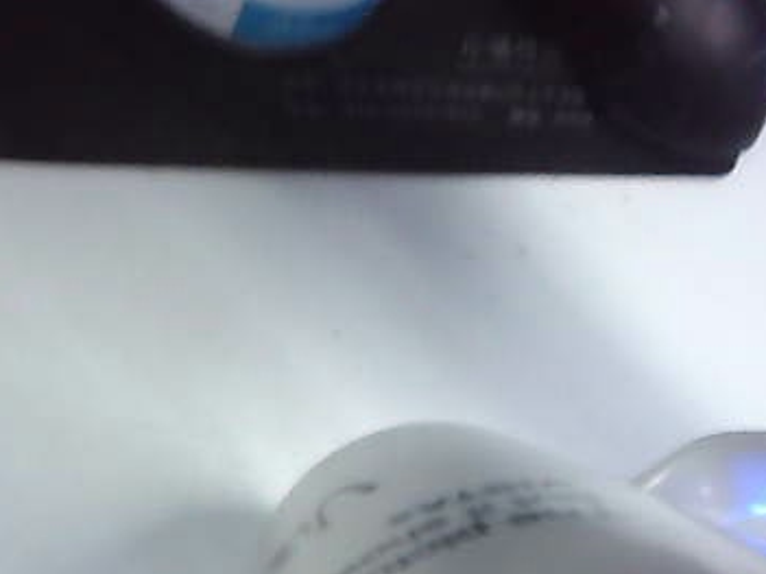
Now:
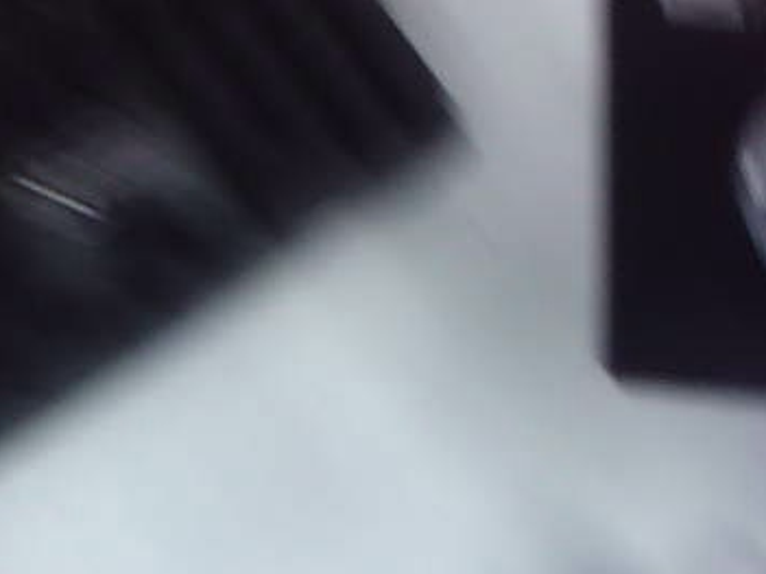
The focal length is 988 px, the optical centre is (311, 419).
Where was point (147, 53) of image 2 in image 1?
out of view
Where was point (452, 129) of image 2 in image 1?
out of view
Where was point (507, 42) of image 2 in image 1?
out of view
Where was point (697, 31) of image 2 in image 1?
out of view
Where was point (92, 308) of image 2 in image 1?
out of view
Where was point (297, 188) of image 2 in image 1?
out of view
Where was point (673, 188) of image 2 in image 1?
out of view
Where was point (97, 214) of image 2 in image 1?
out of view
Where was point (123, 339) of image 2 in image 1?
out of view
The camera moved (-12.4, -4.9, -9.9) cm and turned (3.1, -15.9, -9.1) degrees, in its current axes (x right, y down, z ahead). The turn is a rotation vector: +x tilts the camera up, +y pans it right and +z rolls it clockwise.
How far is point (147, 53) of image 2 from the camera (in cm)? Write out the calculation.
Same point in image 1: out of view, so can't triangulate
Depth: about 30.7 cm
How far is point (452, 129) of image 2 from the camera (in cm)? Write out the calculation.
Same point in image 1: out of view, so can't triangulate
Depth: about 32.4 cm
